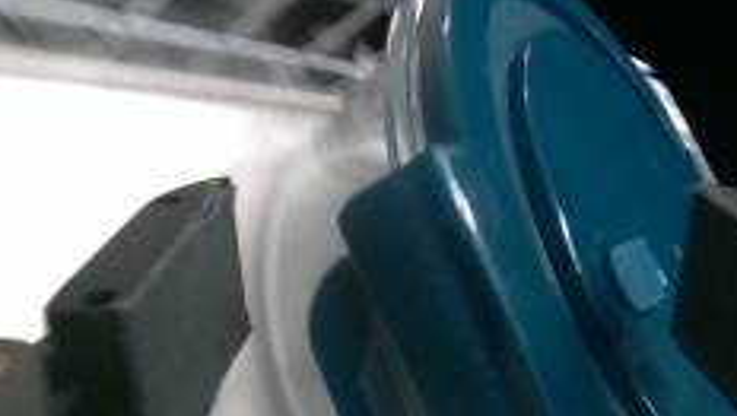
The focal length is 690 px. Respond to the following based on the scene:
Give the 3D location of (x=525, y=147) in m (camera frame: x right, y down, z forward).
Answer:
(0.027, -0.010, 0.116)

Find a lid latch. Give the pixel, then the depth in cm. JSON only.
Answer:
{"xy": [490, 389], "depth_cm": 8.8}

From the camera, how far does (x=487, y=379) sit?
0.09 metres

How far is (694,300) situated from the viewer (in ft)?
0.33

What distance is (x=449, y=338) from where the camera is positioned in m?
0.09

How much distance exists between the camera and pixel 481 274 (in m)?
0.09

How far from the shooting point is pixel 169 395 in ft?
0.26

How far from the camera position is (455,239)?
9.0cm

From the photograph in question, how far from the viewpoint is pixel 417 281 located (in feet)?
0.30

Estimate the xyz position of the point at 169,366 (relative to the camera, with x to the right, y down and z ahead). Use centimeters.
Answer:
(-2.3, 1.8, 8.0)

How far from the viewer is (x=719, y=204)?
0.10 metres
